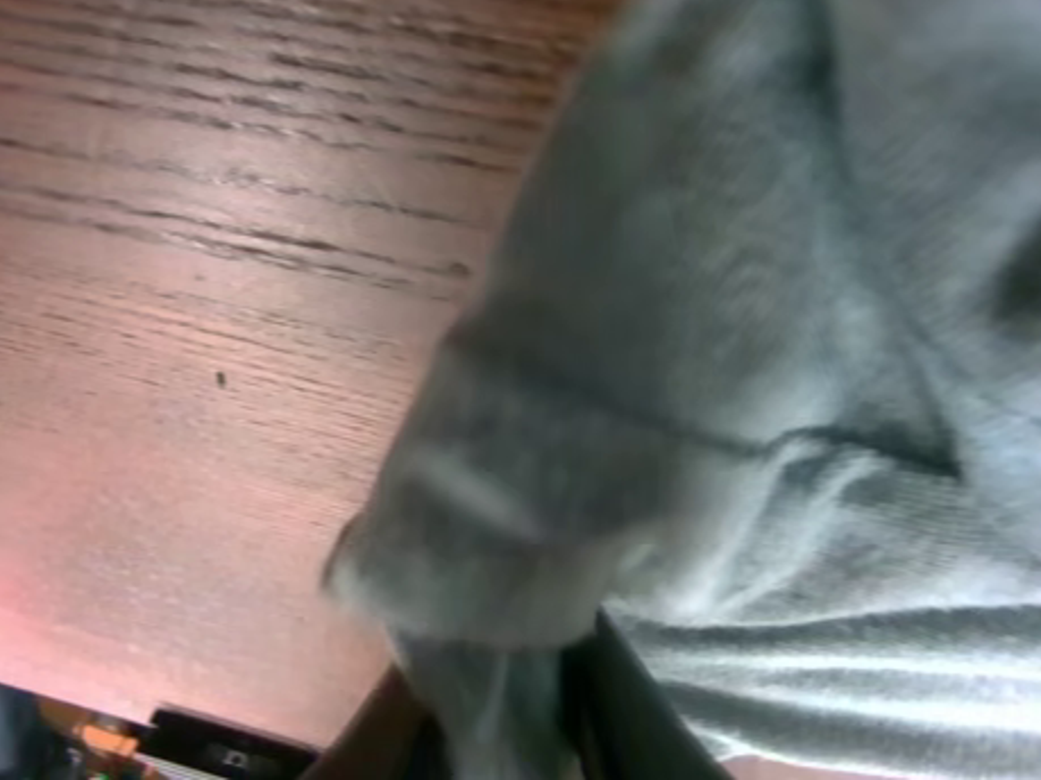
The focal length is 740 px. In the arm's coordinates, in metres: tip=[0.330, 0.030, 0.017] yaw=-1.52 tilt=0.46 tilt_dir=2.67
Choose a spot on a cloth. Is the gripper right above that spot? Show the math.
Cloth: at (881, 209)
Spot straight below the gripper: (559, 472)
Gap right in the image ≈ 0.027 m
Gap up in the image ≈ 0.056 m
Image right, in the arm's axes = (cos(yaw), sin(yaw)) = (cos(-1.52), sin(-1.52)) = (0.051, -0.999)
Image up, in the arm's axes = (-sin(yaw), cos(yaw)) = (0.999, 0.051)
Move = gap right × image right + gap up × image up = 0.027 × (0.051, -0.999) + 0.056 × (0.999, 0.051) = (0.057, -0.024) m
Goal = tip + move = (0.330, 0.030) + (0.057, -0.024) = (0.387, 0.006) m
Distance to move = √(0.057² + (-0.024)²) = 0.062 m
Lined up (within 0.02 m)? 0.062 ≥ 0.02, so no
